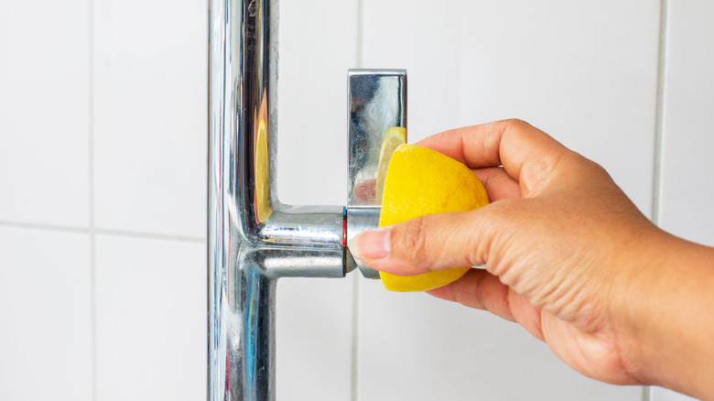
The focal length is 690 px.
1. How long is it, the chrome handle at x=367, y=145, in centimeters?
That's around 9 cm.
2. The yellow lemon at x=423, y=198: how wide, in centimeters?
About 6 cm.
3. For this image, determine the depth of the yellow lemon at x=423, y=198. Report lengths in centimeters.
It's roughly 29 cm from the lens.
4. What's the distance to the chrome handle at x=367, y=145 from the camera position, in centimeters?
Approximately 32 cm.
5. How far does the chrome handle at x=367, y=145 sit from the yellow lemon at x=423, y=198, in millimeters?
They're about 45 mm apart.
